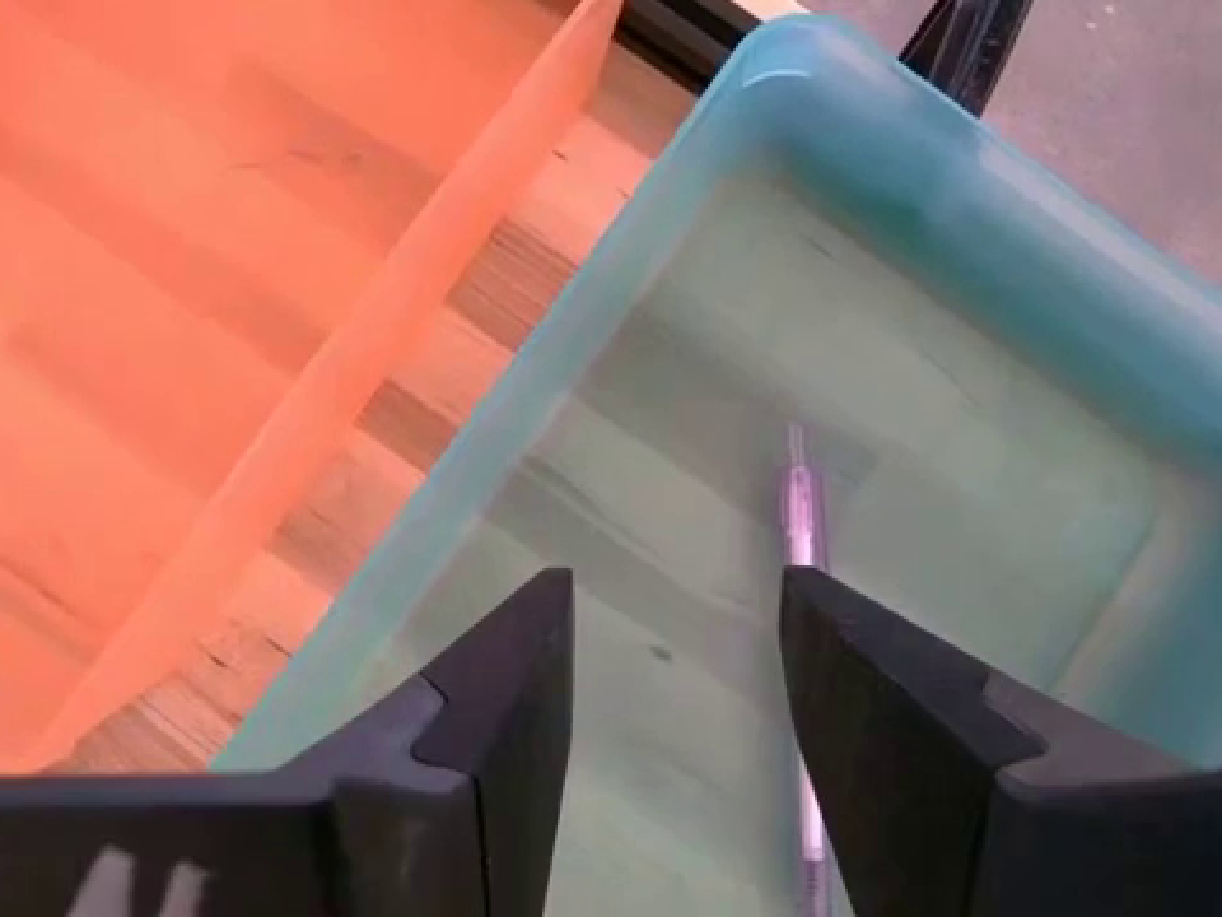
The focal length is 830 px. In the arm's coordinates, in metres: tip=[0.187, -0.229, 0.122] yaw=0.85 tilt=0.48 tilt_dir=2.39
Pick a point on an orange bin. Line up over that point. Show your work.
Orange bin: pixel (143, 205)
Where the gripper would land: (640, 577)
Offset right in the image: about -0.149 m
Offset up in the image: about 0.109 m
Image right, in the arm's axes = (cos(yaw), sin(yaw)) = (cos(0.85), sin(0.85)) = (0.660, 0.751)
Image up, in the arm's axes = (-sin(yaw), cos(yaw)) = (-0.751, 0.660)
Move = offset right * image right + offset up * image up = -0.149 * (0.660, 0.751) + 0.109 * (-0.751, 0.660) = (-0.180, -0.040) m
Goal = tip + move = (0.187, -0.229) + (-0.180, -0.040) = (0.007, -0.269) m
Length of the move = sqrt((-0.180)^2 + (-0.040)^2) = 0.184 m
Lined up before the move (within 0.02 m)? 0.184 >= 0.02, so no
